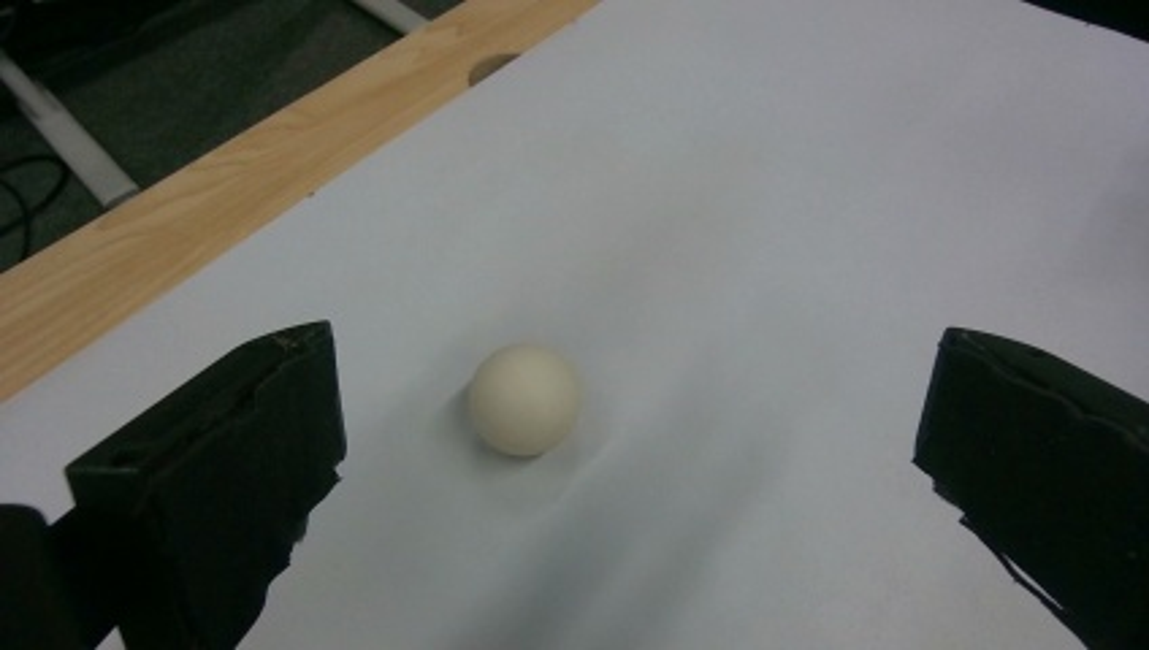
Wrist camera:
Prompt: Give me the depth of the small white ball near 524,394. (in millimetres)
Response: 199 millimetres

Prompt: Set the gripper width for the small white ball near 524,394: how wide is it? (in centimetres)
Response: 3.8 centimetres

